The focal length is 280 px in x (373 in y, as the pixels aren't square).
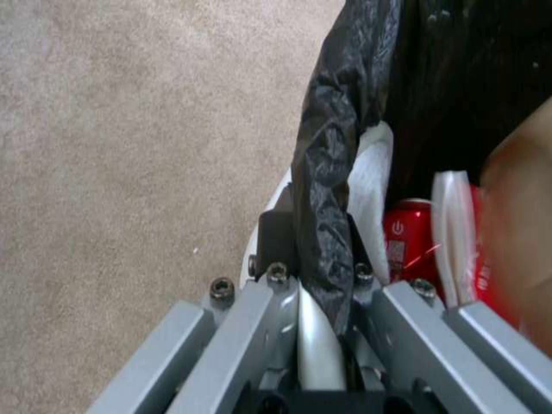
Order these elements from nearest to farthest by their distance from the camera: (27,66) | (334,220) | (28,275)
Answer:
(334,220), (28,275), (27,66)

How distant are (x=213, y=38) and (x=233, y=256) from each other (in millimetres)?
342

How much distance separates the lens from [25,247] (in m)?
0.33

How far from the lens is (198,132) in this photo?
1.569 ft

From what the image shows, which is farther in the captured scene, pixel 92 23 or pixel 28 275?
pixel 92 23

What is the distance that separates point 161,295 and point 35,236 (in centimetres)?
15.6

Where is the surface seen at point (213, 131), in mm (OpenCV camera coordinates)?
(-109, -96, 492)

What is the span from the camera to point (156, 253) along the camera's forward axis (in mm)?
387

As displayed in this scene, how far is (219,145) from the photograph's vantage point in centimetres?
48.7

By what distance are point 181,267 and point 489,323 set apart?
37.5 cm

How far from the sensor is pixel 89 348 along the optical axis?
323 mm

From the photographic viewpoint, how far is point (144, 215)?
397 millimetres

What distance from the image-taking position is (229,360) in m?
0.06

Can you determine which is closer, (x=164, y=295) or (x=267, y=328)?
(x=267, y=328)

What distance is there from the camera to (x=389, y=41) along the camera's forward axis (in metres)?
0.11

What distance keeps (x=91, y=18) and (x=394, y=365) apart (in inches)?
23.00

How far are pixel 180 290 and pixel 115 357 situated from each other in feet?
0.31

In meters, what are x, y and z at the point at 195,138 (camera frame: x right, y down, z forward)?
(-0.136, -0.084, 0.472)

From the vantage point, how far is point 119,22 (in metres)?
0.49

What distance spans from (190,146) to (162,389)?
428mm

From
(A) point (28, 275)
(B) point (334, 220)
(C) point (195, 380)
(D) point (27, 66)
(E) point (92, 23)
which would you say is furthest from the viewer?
(E) point (92, 23)

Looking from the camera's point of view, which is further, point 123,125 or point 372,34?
point 123,125

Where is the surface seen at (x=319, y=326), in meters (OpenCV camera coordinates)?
(0.013, 0.027, 0.082)
